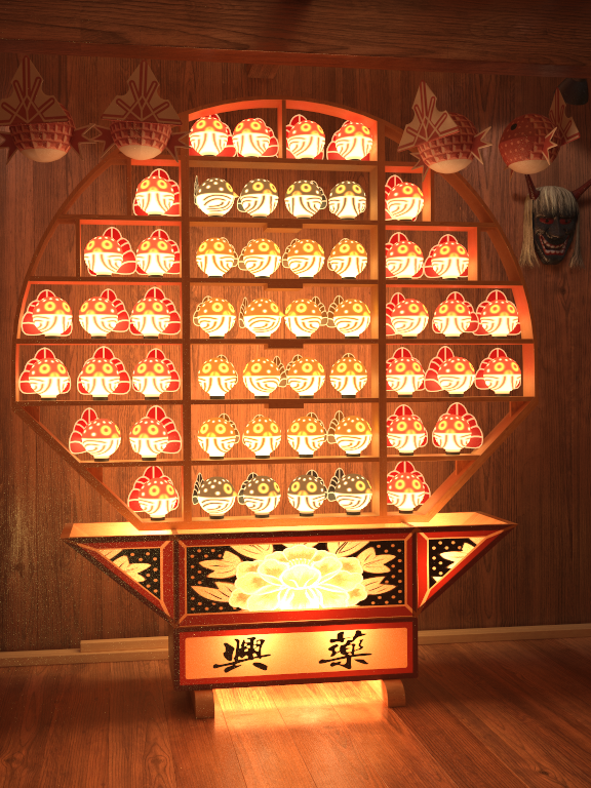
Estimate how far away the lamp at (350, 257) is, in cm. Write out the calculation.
Opposite edges: (359, 243), (337, 274)
Real size ≈ 14.3 cm
Size in pixels = sqrt((359 - 337)^2 + (274 - 243)^2) = 38 px
Focal length ≈ 910 px
Depth = focal length * real size / size in pixels = 910 * 14.3 / 38 = 342.4 cm
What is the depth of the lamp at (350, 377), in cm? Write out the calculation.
Opposite edges: (334, 363), (361, 389)
Real size ≈ 14.2 cm
Size in pixels = sqrt((361 - 334)^2 + (389 - 363)^2) = 37 px
Depth = focal length * real size / size in pixels = 910 * 14.2 / 37 = 349.2 cm
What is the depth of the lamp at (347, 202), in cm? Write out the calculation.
Opposite edges: (347, 180), (347, 219)
Real size ≈ 14.6 cm
Size in pixels = 219 - 180 = 39 px
Depth = focal length * real size / size in pixels = 910 * 14.6 / 39 = 340.7 cm
